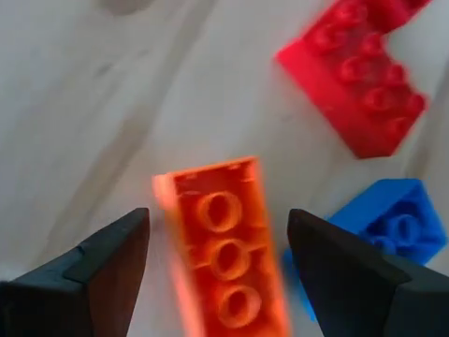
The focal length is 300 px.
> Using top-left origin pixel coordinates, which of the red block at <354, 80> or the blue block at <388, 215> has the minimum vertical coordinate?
The red block
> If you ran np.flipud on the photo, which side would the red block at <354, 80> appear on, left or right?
Right
